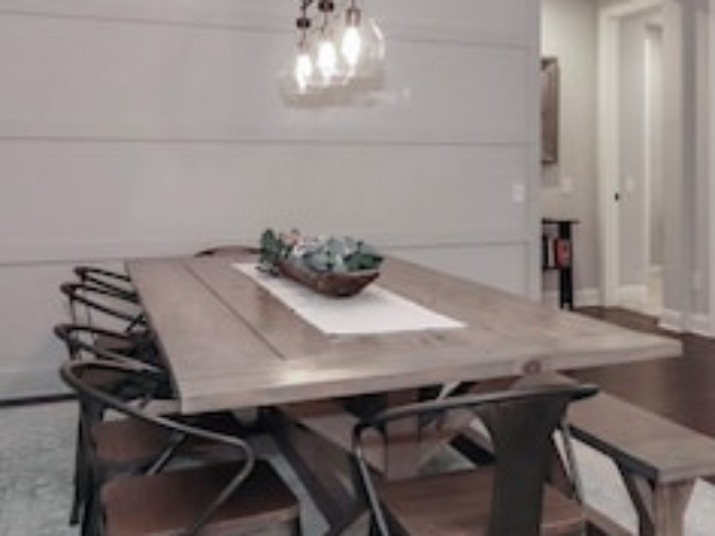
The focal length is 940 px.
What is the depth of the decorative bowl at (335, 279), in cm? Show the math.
Opposite edges: (276, 268), (379, 278)
True size ≈ 32.6 cm
Size in pixels = sqrt((379 - 276)^2 + (278 - 268)^2) = 103 px
Depth = focal length * true size / size in pixels = 940 * 32.6 / 103 = 297.5 cm
